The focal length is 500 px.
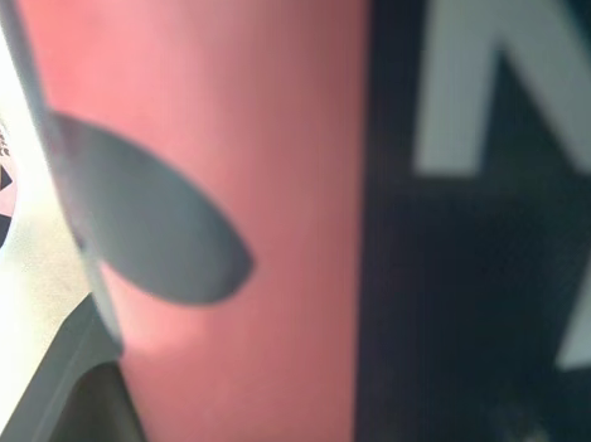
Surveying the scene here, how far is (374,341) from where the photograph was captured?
6.5 cm

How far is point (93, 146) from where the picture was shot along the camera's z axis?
61 millimetres

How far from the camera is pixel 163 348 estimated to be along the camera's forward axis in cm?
7.6

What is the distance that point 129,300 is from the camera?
75 mm

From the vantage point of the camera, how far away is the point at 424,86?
4.9 centimetres

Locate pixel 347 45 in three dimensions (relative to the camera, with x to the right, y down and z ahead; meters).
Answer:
(0.005, -0.017, 0.048)

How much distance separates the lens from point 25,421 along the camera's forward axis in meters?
0.07

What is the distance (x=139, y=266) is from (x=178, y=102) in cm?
2.6

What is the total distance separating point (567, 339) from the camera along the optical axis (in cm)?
6.3

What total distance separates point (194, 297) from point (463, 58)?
0.148 feet

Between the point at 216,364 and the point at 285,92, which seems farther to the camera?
the point at 216,364

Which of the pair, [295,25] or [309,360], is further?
[309,360]

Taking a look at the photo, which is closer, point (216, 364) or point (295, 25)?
point (295, 25)

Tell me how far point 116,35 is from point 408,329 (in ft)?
0.16

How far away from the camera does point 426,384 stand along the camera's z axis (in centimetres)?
6.8

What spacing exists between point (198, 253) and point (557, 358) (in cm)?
4.8

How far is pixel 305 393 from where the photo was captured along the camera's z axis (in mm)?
72

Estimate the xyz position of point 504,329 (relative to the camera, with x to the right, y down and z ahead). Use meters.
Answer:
(0.026, 0.014, 0.062)

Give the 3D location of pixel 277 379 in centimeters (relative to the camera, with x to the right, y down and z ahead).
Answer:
(-0.2, 2.2, 7.2)

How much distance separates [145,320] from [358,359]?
0.03 metres

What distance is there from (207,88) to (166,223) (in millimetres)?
19
